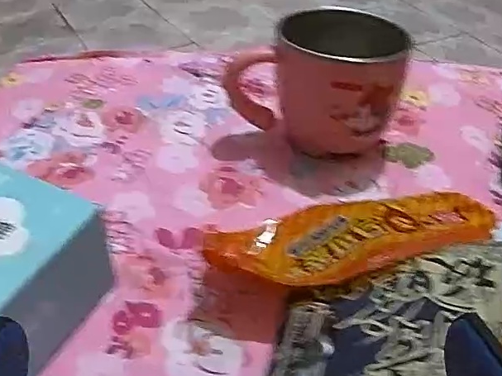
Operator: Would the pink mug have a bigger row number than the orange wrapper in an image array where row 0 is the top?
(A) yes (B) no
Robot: B
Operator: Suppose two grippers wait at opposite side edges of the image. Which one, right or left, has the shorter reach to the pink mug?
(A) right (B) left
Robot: A
